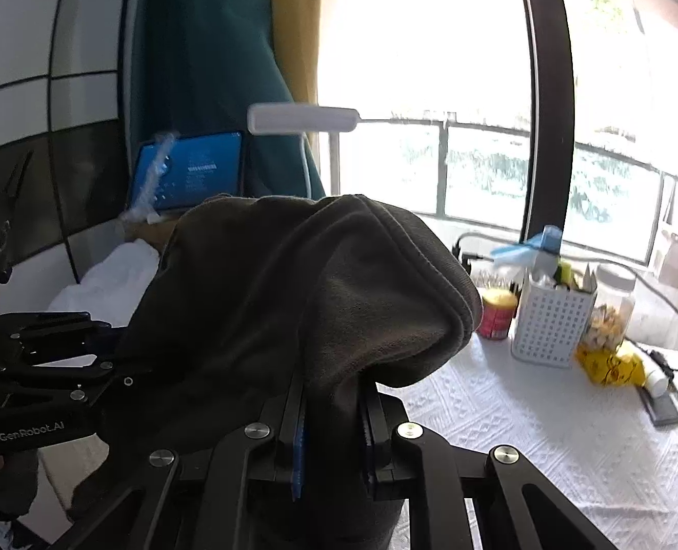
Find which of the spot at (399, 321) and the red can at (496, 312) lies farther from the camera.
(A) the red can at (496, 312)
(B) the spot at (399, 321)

A

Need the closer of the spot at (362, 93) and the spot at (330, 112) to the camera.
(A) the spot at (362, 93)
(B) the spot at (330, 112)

B

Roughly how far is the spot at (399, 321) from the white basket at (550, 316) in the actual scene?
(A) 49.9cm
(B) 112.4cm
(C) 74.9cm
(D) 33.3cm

D

